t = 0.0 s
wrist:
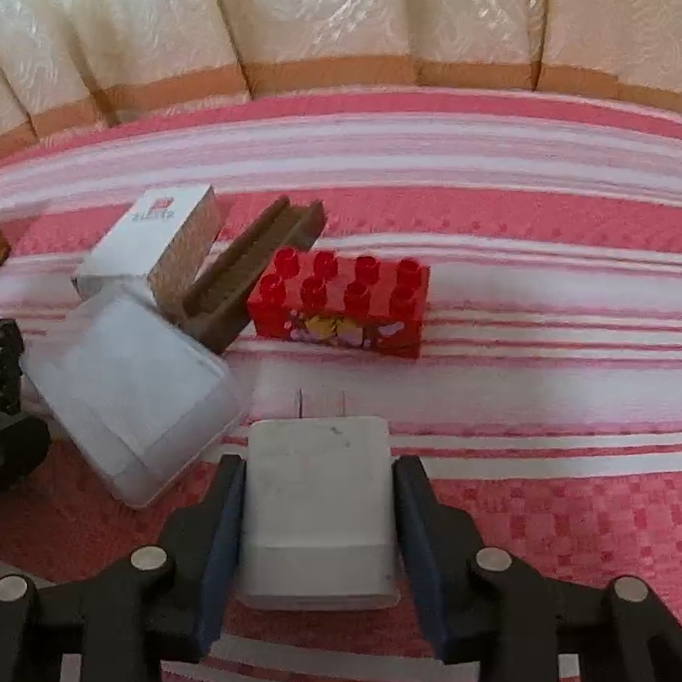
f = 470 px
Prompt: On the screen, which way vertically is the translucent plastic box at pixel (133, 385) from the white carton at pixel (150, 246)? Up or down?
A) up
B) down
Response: B

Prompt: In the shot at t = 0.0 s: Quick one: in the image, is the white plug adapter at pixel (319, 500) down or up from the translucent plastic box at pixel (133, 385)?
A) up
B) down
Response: B

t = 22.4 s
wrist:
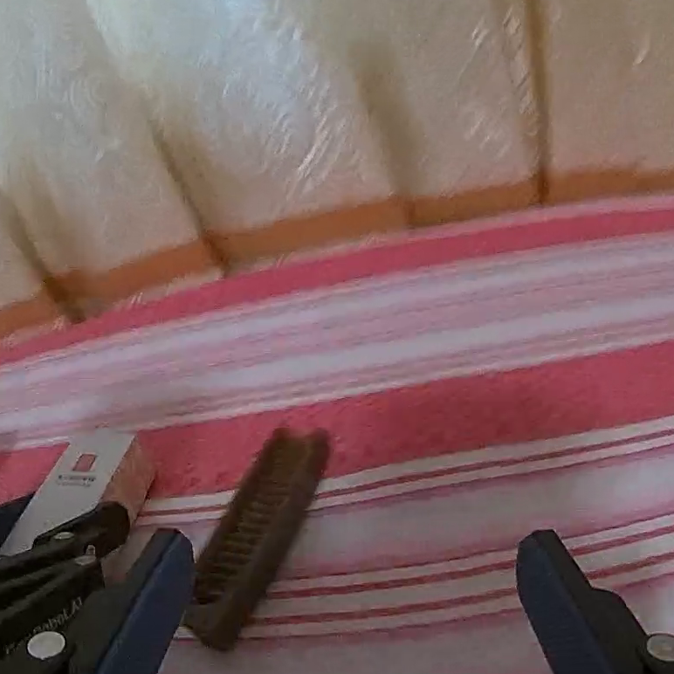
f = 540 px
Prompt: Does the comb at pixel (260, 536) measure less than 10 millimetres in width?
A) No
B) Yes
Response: A

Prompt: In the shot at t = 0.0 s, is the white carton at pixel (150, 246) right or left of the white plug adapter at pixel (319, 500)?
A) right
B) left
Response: B

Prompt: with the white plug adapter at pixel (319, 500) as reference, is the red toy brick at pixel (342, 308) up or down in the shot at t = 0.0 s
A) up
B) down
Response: A

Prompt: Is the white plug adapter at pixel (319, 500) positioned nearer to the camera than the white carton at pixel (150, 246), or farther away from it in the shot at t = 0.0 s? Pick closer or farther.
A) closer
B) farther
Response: A

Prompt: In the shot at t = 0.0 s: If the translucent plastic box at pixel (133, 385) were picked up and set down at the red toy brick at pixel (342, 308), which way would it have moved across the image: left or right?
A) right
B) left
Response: A

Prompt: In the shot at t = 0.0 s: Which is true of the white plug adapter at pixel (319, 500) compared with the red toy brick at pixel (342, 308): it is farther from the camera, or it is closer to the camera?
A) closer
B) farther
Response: A

